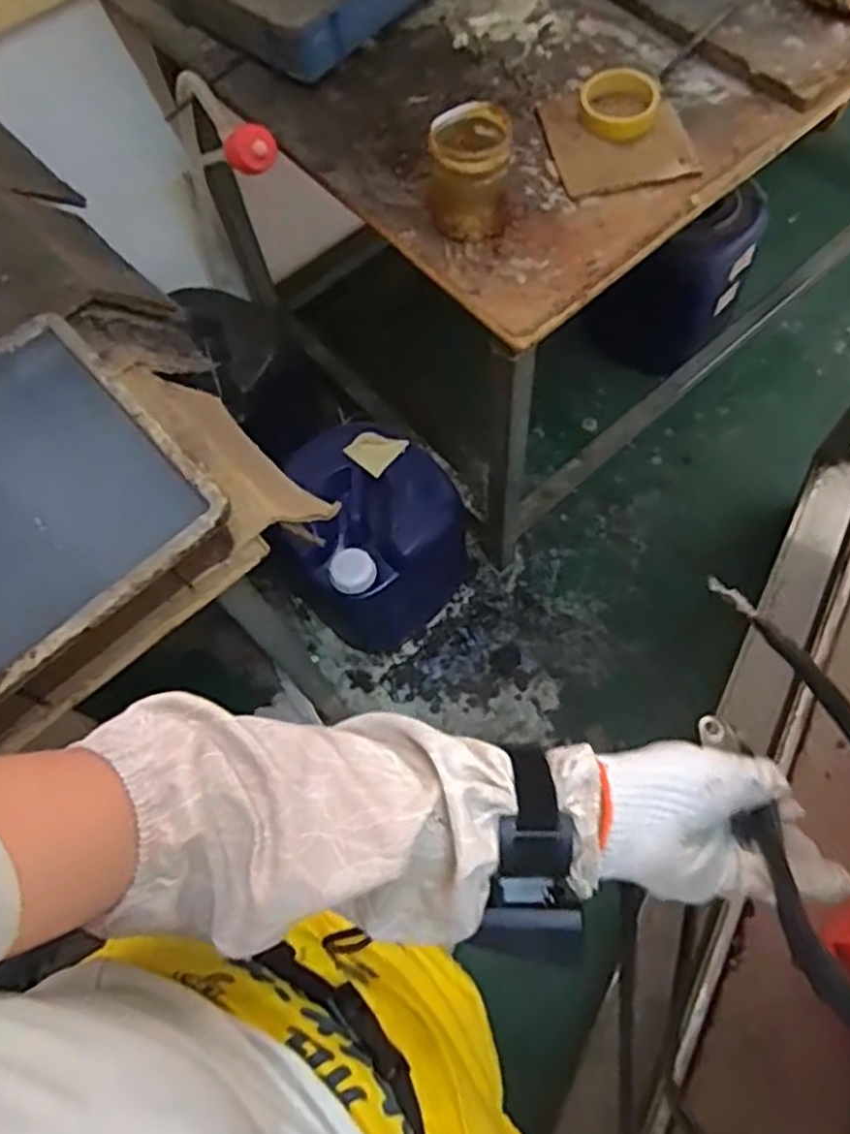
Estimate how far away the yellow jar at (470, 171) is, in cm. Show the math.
Edges: (471, 100), (471, 241)
Real size ≈ 15.1 cm
Size in the image = 241 − 100 = 141 px
Focal length ≈ 750 px
Depth = focal length × real size / size in the image = 750 × 15.1 / 141 = 80.3 cm
